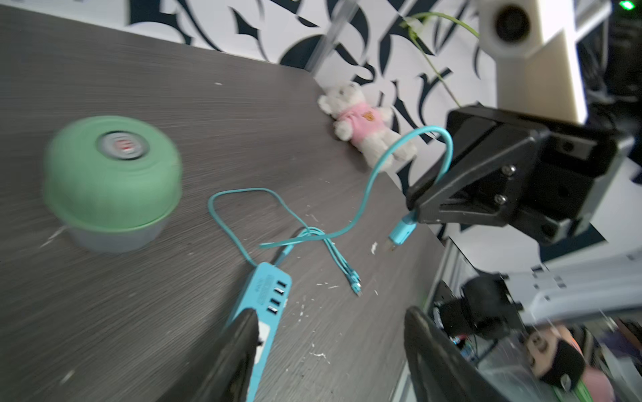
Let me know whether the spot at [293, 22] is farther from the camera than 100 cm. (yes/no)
no
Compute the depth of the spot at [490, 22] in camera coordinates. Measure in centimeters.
approximately 12.8 cm
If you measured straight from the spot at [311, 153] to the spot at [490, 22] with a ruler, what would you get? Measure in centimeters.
approximately 43.2 cm
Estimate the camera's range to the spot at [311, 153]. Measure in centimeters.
approximately 54.0 cm
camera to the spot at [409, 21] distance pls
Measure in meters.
approximately 0.639 m
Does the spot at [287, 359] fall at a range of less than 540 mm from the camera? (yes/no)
yes
